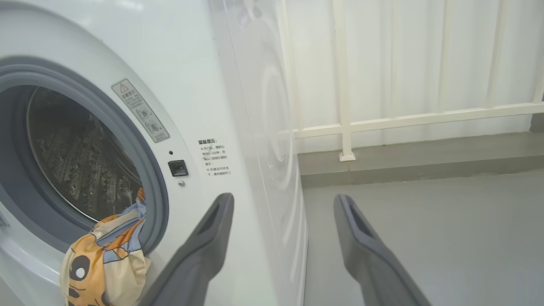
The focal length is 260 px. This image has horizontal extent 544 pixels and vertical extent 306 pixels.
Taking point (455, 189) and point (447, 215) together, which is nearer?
point (447, 215)

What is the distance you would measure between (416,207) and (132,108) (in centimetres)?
86.0

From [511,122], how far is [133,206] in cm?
131.3

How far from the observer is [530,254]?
0.573 metres

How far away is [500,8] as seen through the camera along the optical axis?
0.756 metres

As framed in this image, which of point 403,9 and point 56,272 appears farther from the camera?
point 403,9

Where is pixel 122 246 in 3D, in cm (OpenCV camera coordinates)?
(-23.4, 14.7, 39.1)

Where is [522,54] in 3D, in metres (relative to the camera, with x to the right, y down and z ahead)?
(0.845, -0.336, 0.805)

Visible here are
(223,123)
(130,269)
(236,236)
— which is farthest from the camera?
(130,269)

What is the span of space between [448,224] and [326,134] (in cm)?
50.6

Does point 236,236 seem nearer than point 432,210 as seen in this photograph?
Yes

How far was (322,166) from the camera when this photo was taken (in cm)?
105.3

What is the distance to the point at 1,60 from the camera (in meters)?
0.302

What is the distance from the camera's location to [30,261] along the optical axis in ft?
1.482

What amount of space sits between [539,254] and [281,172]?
0.684 m

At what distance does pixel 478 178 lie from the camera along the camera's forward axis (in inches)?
34.49

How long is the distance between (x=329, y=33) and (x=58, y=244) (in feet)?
3.056

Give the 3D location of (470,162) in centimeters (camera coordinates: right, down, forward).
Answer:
(71.5, 3.4, 87.8)

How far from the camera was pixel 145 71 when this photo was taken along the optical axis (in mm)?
262

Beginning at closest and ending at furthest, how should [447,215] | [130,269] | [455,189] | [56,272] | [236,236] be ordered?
[236,236] → [130,269] → [56,272] → [447,215] → [455,189]

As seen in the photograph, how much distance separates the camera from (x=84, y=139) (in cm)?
63.1

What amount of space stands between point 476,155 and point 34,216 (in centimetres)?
126.1

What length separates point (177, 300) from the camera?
0.197 feet
